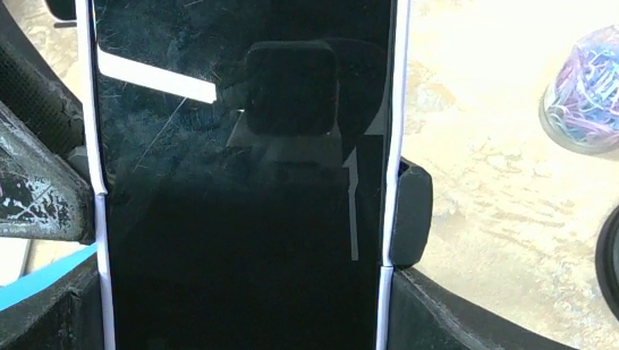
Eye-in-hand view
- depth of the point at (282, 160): 5 inches
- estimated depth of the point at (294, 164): 5 inches
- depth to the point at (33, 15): 18 inches
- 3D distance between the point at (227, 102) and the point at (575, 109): 11 inches
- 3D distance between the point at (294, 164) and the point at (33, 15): 18 inches
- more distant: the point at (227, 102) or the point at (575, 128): the point at (575, 128)
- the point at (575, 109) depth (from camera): 12 inches
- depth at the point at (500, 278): 12 inches
